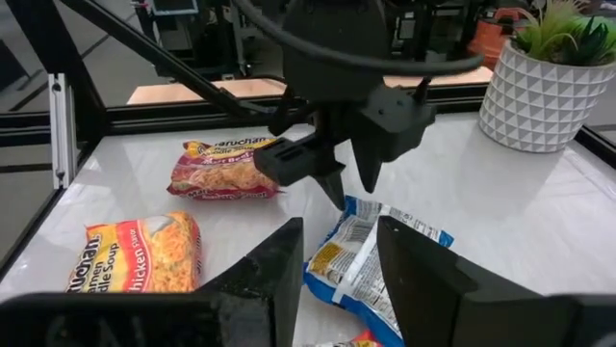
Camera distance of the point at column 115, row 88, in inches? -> Maybe 95.4 in.
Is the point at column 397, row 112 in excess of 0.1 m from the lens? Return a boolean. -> true
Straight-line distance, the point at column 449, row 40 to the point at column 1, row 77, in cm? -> Around 367.8 cm, point to point.
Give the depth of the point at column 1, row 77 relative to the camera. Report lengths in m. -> Depth: 2.445 m.
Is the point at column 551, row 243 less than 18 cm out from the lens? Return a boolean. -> false
